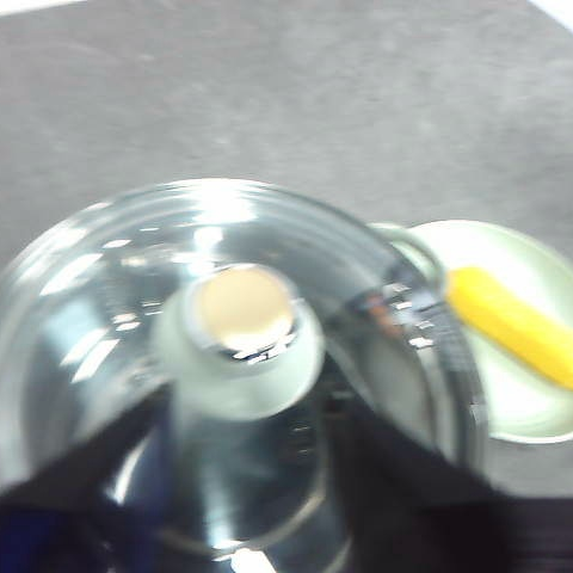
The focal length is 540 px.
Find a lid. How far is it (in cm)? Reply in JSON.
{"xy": [241, 295], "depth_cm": 21.3}
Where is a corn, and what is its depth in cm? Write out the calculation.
Location: (543, 343)
Edge pixels: (513, 353), (540, 313)
Size in pixels = √((540 - 513)² + (353 - 313)²) = 48 px
Real size ≈ 3.8 cm
Depth = focal length · real size / size in pixels = 540 · 3.8 / 48 = 42.8 cm
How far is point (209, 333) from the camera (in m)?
0.204
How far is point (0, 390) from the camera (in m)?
0.252
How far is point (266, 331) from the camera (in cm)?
20.6
